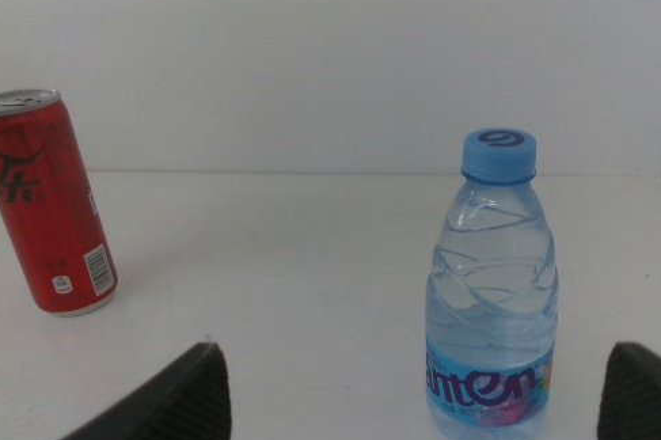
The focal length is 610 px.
Q: Bucketing x into two bins where bin 0 is the right half, which does the bottle located at (x=493, y=279) fall in, column 0 or column 1?
1. column 1
2. column 0
A: 2
Q: The bottle located at (x=493, y=279) should sit in the middle of the final image. Adding canvas is not allowed, only trimming: which side, right or left?
1. right
2. left
A: 2
